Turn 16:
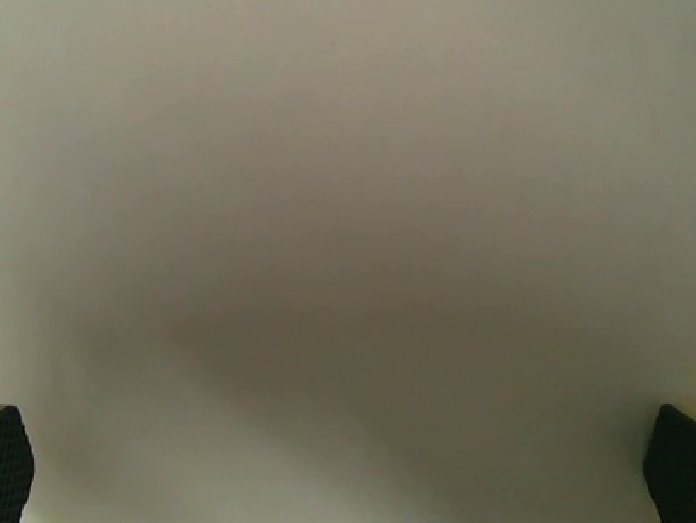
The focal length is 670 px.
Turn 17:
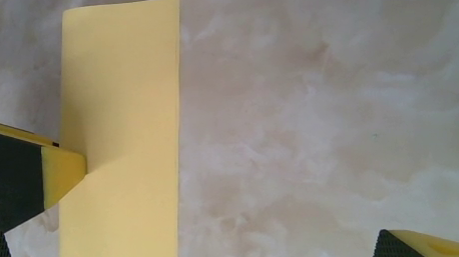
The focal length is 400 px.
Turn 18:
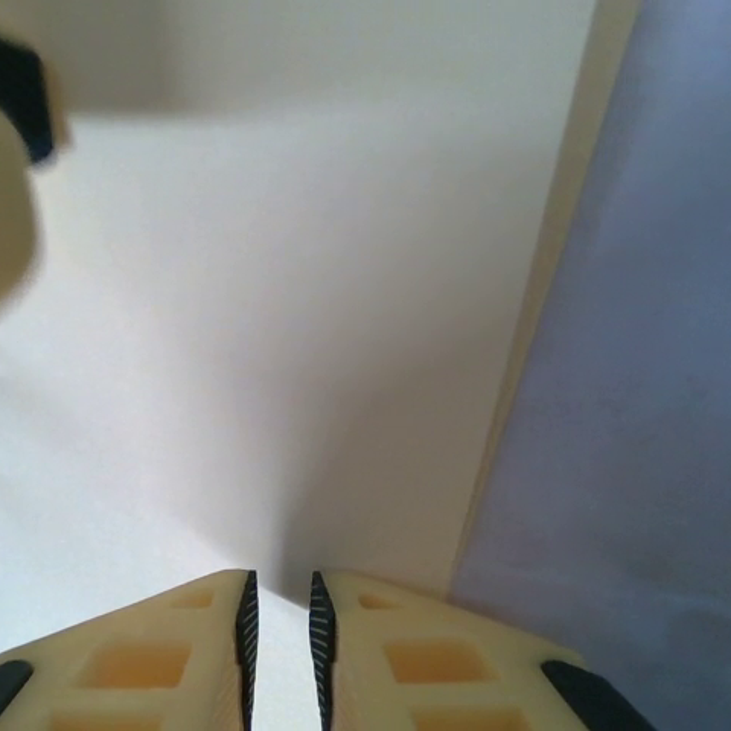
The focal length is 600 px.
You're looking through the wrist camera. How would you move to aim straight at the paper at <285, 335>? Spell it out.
Zero centimetres left, then four centimetres up.
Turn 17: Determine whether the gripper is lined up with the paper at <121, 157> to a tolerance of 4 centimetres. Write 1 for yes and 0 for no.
0
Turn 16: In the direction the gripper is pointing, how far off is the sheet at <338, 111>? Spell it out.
Two centimetres.
